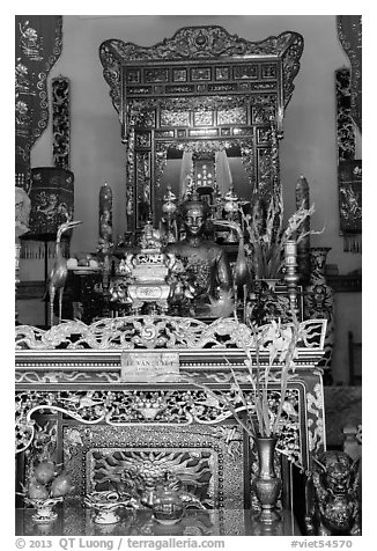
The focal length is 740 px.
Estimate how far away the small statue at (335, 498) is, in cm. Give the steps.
Opposite edges: (333, 450), (335, 535)
Actual size ≈ 27.9 cm
Apparent size = √((335 - 333)² + (535 - 450)²) = 85 px
Distance from the camera = focal length × actual size / apparent size = 740 × 27.9 / 85 = 242.9 cm
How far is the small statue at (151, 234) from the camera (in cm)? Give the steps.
Opposite edges: (149, 221), (149, 250)
Actual size ≈ 12.2 cm
Apparent size = 250 - 221 = 29 px
Distance from the camera = focal length × actual size / apparent size = 740 × 12.2 / 29 = 311.3 cm
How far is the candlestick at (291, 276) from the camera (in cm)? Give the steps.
Opposite edges: (291, 239), (291, 311)
Actual size ≈ 29.4 cm
Apparent size = 311 - 239 = 72 px
Distance from the camera = focal length × actual size / apparent size = 740 × 29.4 / 72 = 302.2 cm
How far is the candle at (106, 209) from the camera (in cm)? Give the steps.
Opposite edges: (106, 183), (105, 243)
Actual size ≈ 37.3 cm
Apparent size = √((106 - 105)² + (243 - 183)²) = 60 px
Distance from the camera = focal length × actual size / apparent size = 740 × 37.3 / 60 = 460.0 cm
